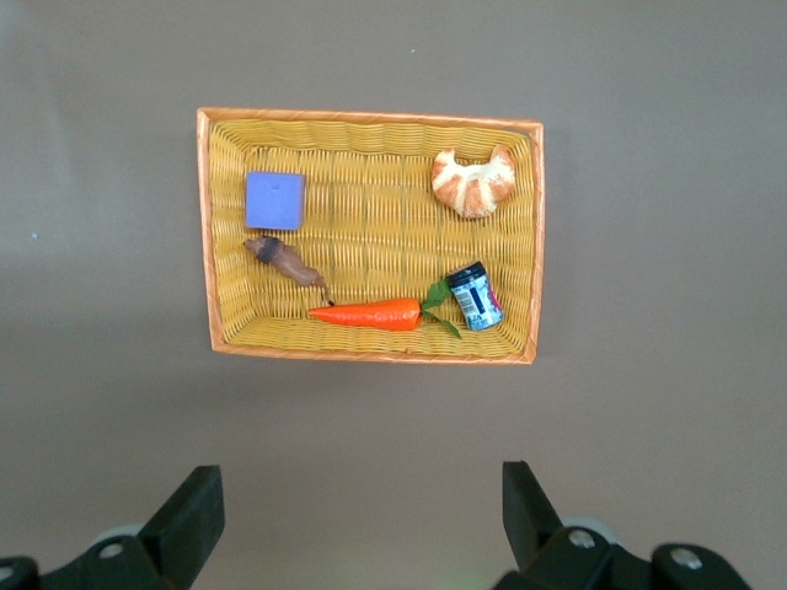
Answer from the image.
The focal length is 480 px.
In this image, is the purple cube at pixel [274, 196] narrower than 10 cm?
yes
For my lab report, what is the width of the yellow basket at pixel [375, 234]? I need it in centimetres.
39.8
Say the depth of the croissant at pixel [471, 189]. I need it in centimetres.
55.9
Please report the distance between the lens and the purple cube at pixel [274, 196]. I need it in centimetres.
54.4
